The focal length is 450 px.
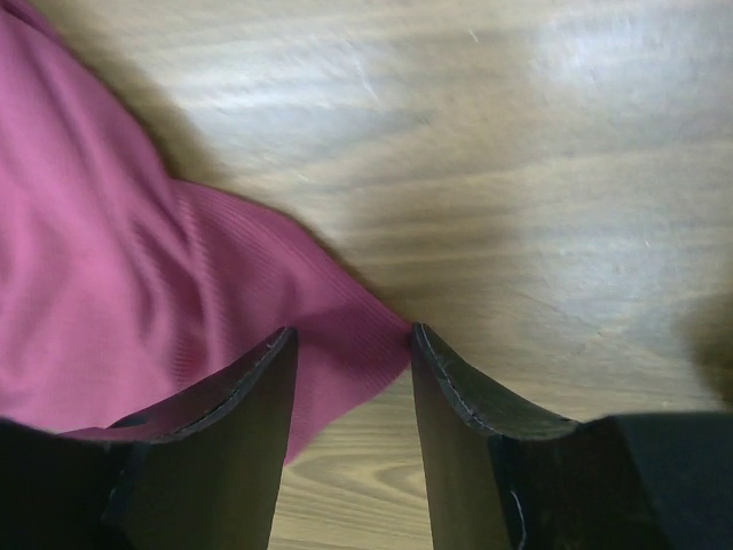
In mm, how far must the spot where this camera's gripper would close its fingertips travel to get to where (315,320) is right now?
14

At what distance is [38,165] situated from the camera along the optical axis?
139 mm

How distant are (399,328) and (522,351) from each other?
0.136ft

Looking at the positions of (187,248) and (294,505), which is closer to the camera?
(187,248)

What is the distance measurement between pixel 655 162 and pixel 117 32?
0.530 feet

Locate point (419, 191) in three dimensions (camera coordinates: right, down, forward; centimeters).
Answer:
(1.5, -2.6, 13.7)

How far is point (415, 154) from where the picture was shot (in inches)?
5.23

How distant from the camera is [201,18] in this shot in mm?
131

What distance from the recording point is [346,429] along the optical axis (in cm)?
17.6

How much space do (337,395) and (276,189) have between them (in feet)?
0.245

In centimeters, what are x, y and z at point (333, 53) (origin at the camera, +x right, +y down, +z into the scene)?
(-1.0, -6.4, 12.7)

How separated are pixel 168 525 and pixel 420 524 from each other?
15.4 cm

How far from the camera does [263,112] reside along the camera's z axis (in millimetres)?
137

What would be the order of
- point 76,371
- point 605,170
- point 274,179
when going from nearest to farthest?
point 605,170, point 274,179, point 76,371

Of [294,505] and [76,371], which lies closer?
[76,371]

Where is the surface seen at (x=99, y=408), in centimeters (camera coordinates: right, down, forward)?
(-11.0, 5.3, 18.3)

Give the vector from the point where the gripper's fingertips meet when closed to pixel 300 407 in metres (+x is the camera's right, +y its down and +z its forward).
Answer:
(-0.019, 0.027, 0.014)

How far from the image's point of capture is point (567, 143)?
124 mm

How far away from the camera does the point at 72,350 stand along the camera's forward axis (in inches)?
6.85

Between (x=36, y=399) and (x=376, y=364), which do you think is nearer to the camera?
(x=376, y=364)

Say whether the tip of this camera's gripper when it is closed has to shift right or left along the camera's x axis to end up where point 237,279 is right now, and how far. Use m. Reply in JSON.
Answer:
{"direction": "left", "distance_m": 0.039}

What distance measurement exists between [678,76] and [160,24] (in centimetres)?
14.4

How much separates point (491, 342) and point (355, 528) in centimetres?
11.0

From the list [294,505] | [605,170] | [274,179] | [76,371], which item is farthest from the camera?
[294,505]

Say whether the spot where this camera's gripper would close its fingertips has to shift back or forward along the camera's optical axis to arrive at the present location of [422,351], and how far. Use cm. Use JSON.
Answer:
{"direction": "back", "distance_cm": 2.8}

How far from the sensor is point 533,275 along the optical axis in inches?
5.48

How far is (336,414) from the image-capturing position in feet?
0.544
